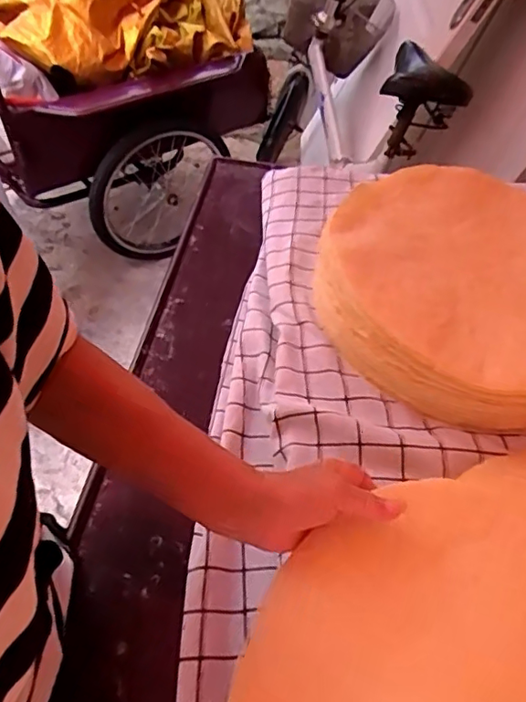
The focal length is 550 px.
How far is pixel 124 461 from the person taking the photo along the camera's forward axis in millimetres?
430

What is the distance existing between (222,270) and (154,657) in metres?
0.47

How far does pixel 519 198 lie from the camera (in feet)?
2.34

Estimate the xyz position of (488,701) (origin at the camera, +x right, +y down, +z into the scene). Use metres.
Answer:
(0.152, 0.235, 0.384)

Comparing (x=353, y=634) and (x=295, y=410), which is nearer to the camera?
(x=353, y=634)

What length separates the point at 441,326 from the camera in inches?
22.20

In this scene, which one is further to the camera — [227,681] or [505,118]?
[505,118]

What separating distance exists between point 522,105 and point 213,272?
92.1 cm

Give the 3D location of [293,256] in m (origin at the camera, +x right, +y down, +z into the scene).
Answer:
(0.041, -0.128, 0.734)

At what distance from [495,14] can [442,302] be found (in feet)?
3.66

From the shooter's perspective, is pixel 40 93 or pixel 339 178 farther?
pixel 40 93

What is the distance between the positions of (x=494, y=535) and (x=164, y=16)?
154.2cm

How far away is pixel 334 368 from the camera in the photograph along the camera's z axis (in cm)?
62.1

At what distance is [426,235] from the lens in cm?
67.5

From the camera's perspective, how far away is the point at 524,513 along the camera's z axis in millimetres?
455

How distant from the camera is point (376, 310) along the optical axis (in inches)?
22.26

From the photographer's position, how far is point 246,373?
2.137ft

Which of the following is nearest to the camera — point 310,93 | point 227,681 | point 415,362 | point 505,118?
point 227,681

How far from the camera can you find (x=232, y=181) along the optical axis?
2.919ft

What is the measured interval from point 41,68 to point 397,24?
3.494 feet

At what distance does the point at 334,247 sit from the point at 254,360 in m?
0.16

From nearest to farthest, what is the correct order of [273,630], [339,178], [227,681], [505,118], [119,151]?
[273,630]
[227,681]
[339,178]
[505,118]
[119,151]

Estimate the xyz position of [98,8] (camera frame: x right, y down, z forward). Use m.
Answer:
(-0.419, -0.871, 1.368)
